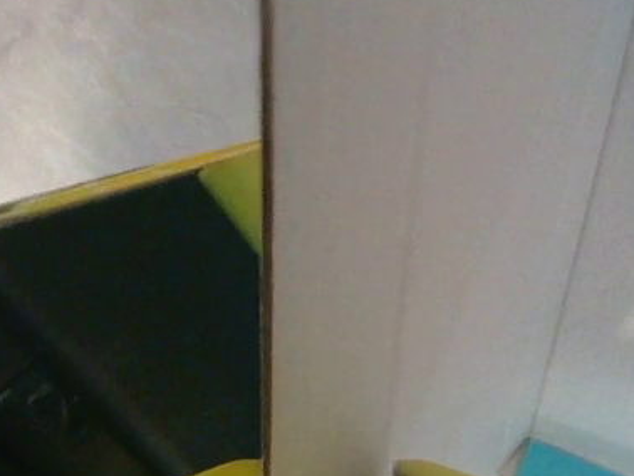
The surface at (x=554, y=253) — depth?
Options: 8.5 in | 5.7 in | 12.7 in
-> 8.5 in
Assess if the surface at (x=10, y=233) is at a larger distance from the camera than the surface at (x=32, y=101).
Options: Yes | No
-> No
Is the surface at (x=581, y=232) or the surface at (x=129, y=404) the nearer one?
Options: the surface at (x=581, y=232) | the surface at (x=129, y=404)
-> the surface at (x=129, y=404)
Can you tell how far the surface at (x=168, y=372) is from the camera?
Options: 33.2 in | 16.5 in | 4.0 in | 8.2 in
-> 4.0 in
